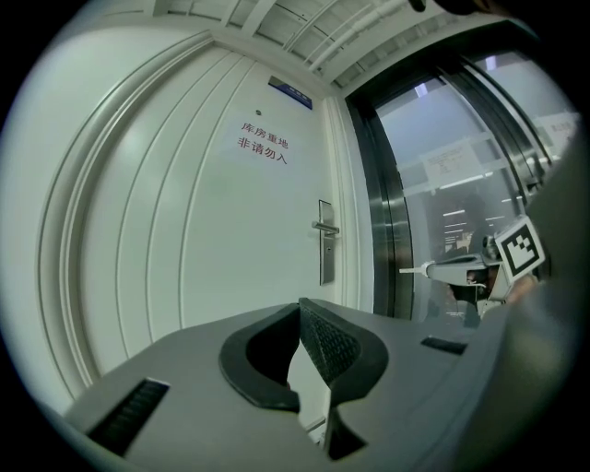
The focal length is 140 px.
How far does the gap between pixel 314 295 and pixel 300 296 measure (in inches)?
2.57

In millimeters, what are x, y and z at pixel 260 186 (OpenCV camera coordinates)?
(-116, -147, 410)

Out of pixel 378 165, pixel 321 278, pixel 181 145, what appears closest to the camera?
pixel 181 145

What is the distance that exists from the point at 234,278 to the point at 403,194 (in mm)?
989

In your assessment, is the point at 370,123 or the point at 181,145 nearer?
the point at 181,145

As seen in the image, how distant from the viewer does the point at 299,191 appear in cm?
50.2

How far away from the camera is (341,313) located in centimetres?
8.3

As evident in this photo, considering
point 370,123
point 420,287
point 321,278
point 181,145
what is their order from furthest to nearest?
point 370,123 → point 420,287 → point 321,278 → point 181,145

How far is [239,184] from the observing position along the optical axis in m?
0.370

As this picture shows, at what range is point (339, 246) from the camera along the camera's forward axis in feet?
1.825

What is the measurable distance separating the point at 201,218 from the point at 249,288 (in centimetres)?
21.6

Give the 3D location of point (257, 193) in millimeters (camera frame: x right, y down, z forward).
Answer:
(-121, -124, 402)

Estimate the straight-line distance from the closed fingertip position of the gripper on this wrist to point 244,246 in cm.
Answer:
28.9

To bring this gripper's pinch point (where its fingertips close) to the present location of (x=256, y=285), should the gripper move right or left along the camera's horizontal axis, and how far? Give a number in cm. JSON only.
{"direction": "left", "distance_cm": 12.0}

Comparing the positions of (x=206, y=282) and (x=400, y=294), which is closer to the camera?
(x=206, y=282)

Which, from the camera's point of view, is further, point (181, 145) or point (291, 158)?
point (291, 158)

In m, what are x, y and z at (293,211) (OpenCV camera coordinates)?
(-0.014, -0.077, 0.472)

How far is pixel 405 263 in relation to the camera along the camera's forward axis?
0.675 metres

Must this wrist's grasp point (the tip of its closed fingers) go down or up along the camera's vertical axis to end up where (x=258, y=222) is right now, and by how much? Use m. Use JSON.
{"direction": "up", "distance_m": 0.086}

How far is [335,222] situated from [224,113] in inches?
23.72

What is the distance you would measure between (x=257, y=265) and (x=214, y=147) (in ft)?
1.222

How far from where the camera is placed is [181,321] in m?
0.231

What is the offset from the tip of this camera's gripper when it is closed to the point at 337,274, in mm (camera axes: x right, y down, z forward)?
(154, 110, 427)

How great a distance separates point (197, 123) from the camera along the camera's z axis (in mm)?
303

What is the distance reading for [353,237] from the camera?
1.910 feet

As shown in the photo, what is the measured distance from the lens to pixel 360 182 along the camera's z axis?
76.6cm

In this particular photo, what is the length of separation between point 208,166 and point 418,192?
3.404 feet
